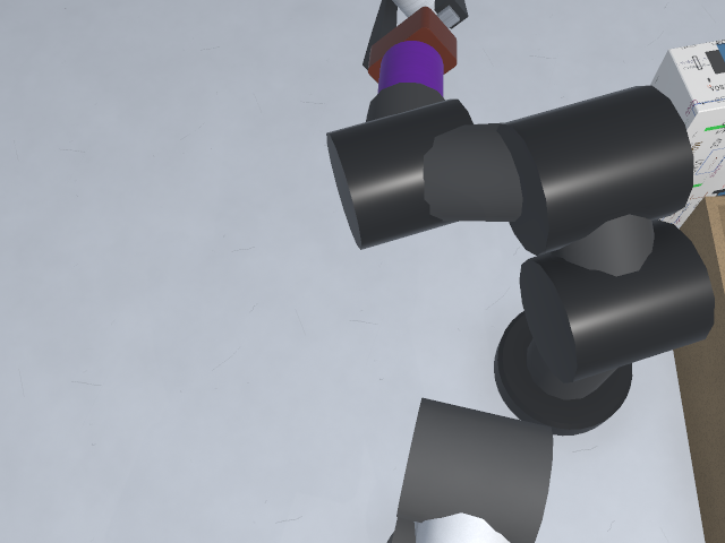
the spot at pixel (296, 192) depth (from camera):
764 mm
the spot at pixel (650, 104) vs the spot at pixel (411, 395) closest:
the spot at pixel (650, 104)
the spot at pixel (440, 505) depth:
374 mm
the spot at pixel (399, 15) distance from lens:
860 mm
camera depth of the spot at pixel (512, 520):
368 mm
